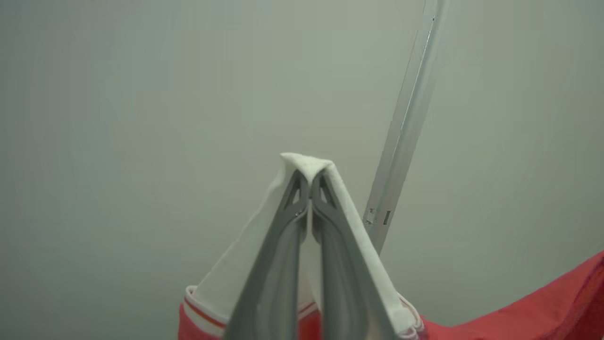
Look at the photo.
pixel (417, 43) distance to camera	18.4 in
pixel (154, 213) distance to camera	16.2 in
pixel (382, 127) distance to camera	19.0 in
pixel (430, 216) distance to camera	21.4 in
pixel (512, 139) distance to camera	22.2 in
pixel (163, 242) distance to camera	16.7 in
